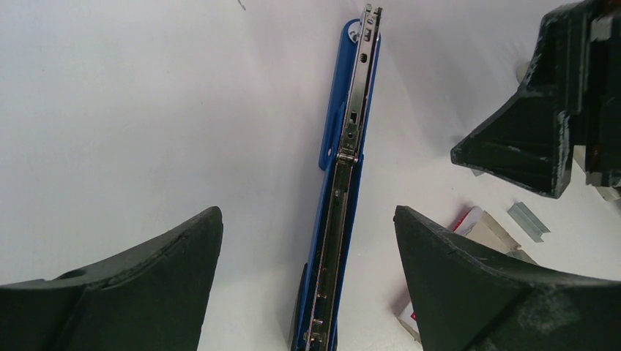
Prompt: Tell me the distance from the camera to the point at <347, 63>.
Response: 11 inches

Prompt: Determine the distance from the point at <347, 63> to the point at <34, 118>.
Response: 9 inches

Prompt: Is the point at <386, 317> nearer than 6 inches to the camera or not? (Y/N)
Response: N

Prompt: At what distance from the camera does the point at <217, 46> appear?
Response: 10 inches

Prompt: Which one is deeper in the image, the point at <427, 224> or the point at <370, 243>?
Response: the point at <370, 243>

